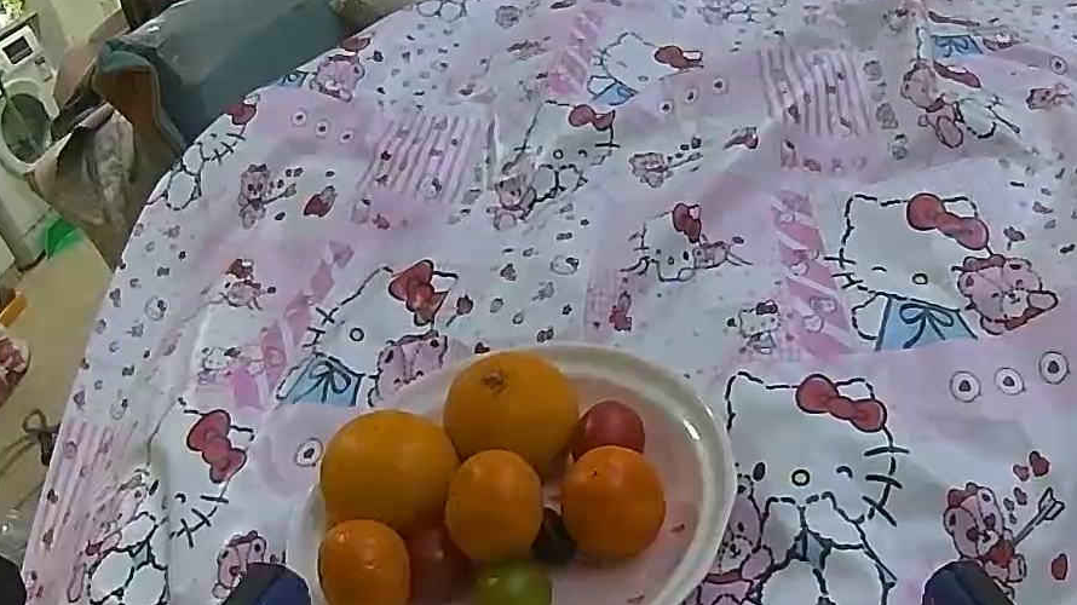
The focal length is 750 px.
How broad is the orange @ (x=615, y=494), in mm? Reply in plain English.
=> A gripper closing on the orange @ (x=615, y=494) needs an opening of about 41 mm.
